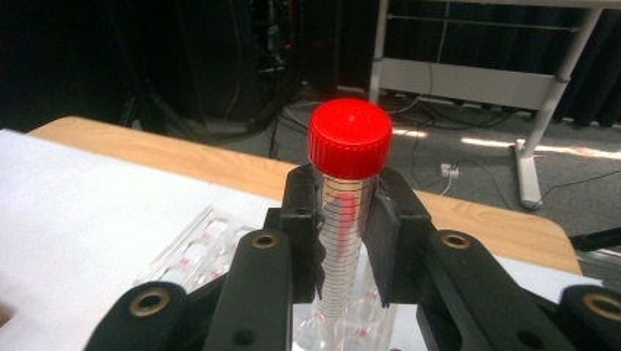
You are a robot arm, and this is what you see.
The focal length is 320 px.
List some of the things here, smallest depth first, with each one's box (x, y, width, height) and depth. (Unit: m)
white metal table frame: [369, 0, 252, 209]; 1.245 m
white power socket: [441, 164, 17, 14]; 1.433 m

